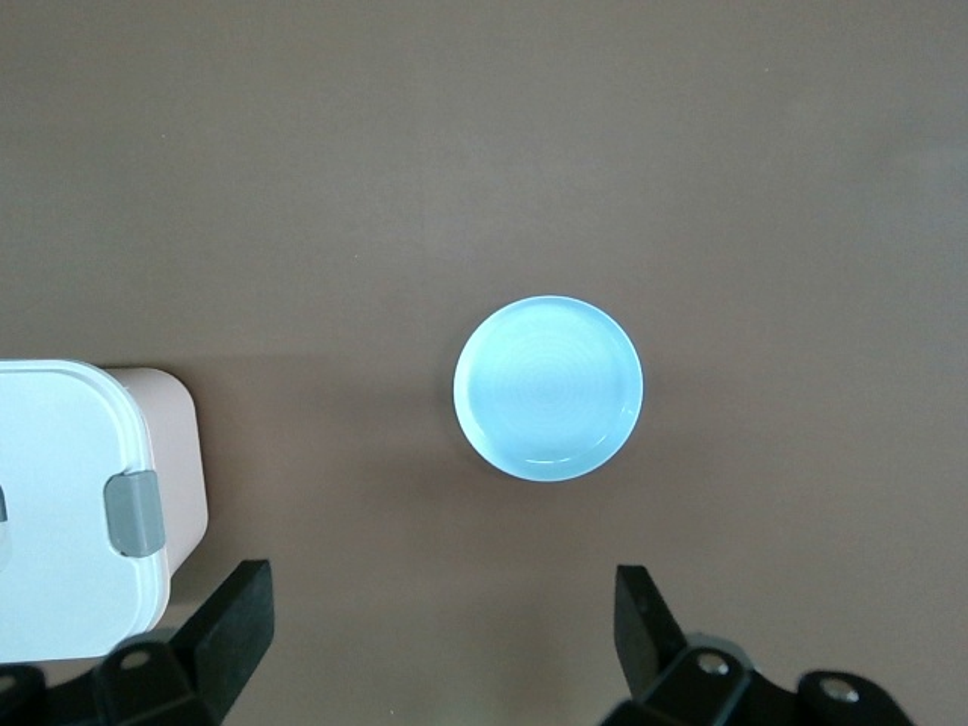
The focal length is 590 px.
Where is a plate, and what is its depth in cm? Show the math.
Location: (549, 384)
Endpoints: (482, 454), (614, 322)
Size in the image = √((614 − 482)² + (454 − 322)²) = 187 px
Physical size ≈ 18.3 cm
Depth = focal length × physical size / size in the image = 590 × 18.3 / 187 = 57.7 cm
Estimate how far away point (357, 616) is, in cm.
62.1
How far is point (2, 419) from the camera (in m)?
0.42
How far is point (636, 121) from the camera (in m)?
0.56
